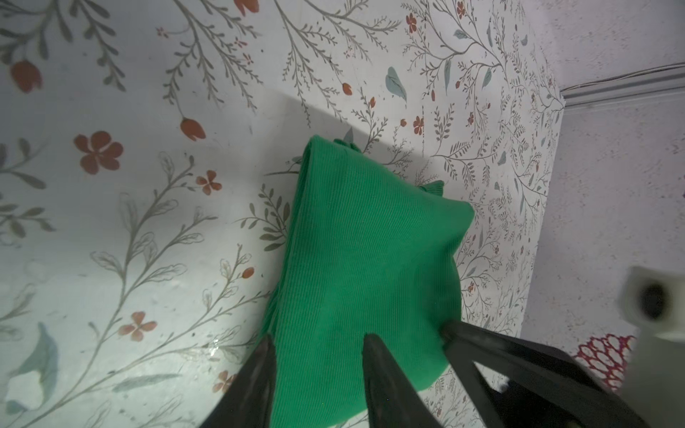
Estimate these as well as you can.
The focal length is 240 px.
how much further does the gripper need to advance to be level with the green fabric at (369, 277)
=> around 60 millimeters
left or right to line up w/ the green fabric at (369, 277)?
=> right
